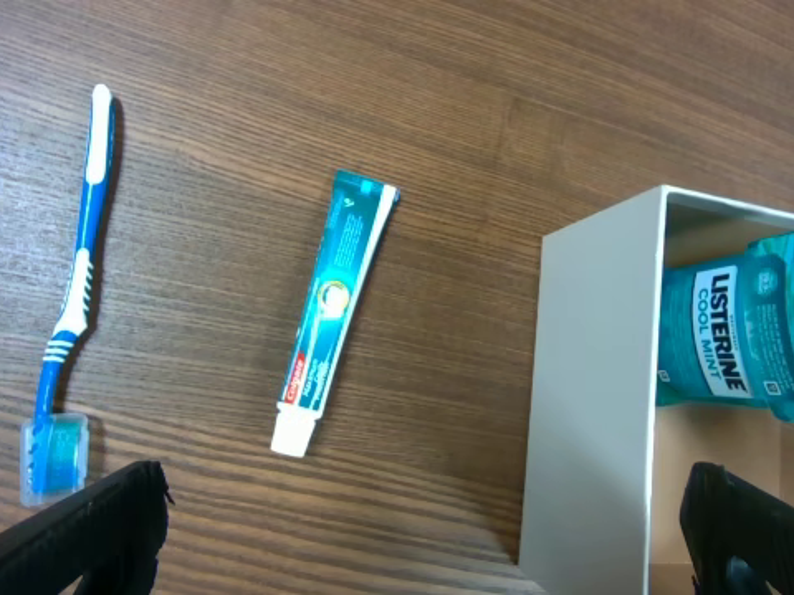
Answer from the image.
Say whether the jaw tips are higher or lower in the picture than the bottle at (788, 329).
The jaw tips are lower in the picture.

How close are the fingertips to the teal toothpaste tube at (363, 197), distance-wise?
8.0 inches from the fingertips.

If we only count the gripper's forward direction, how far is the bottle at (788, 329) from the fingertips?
It's 4.1 inches.

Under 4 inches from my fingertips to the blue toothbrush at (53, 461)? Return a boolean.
False

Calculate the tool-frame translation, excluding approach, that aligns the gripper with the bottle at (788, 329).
It's 5.3 inches right and 1.0 inches down.

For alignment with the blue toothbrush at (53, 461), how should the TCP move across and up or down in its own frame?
It's 6.1 inches left and 3.4 inches down.

